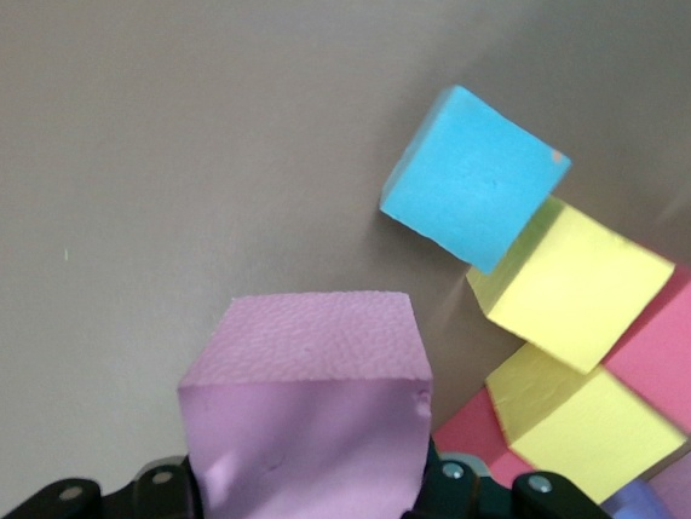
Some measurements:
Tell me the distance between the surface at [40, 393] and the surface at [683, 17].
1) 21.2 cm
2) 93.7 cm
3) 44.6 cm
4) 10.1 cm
3
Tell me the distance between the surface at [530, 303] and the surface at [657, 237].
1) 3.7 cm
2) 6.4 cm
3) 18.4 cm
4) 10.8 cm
4
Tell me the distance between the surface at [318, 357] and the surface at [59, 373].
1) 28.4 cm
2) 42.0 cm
1
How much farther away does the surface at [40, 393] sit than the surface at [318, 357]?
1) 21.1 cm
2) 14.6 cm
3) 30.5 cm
1
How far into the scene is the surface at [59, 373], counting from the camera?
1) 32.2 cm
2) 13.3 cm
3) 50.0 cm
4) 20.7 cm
1
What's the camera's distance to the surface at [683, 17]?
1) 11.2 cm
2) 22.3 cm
2
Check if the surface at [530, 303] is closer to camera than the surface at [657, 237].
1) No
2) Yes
2
